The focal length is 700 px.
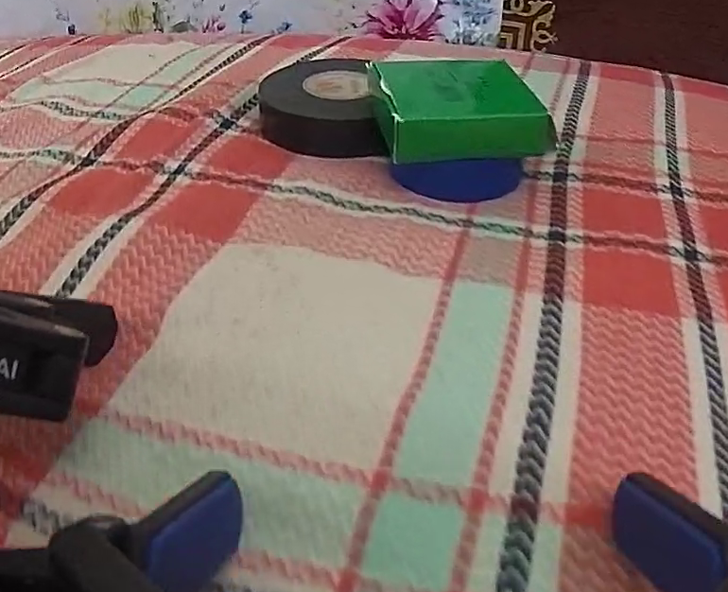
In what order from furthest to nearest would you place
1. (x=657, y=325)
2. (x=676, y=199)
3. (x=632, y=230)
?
1. (x=676, y=199)
2. (x=632, y=230)
3. (x=657, y=325)

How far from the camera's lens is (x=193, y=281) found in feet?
0.69

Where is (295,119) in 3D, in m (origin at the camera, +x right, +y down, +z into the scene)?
(-0.029, -0.072, 0.282)

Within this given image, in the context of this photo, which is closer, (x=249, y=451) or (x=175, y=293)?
(x=249, y=451)

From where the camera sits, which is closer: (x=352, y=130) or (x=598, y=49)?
(x=352, y=130)

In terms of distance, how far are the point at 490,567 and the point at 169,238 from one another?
0.498 feet

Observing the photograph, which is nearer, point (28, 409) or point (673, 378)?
point (28, 409)

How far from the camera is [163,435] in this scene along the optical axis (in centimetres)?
16.1

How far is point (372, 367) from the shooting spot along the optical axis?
0.18 m

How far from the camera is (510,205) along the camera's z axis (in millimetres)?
258

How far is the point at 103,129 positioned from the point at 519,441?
244 millimetres

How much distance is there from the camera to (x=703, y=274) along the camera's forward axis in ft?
0.72

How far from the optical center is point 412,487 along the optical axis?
15.0 centimetres

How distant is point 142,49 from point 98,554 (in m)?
0.39

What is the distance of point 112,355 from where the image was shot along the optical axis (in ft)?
0.60

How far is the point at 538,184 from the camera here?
0.27 metres

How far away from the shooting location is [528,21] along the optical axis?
41.2 cm

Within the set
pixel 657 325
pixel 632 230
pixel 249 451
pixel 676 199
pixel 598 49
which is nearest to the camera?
pixel 249 451

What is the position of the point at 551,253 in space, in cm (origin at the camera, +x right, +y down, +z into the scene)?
(6.2, -1.4, 22.9)

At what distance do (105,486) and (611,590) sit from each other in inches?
4.37

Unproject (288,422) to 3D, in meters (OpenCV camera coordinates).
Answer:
(-0.018, 0.030, 0.166)

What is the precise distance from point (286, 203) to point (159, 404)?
104 mm

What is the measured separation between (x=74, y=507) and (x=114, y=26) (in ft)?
1.47
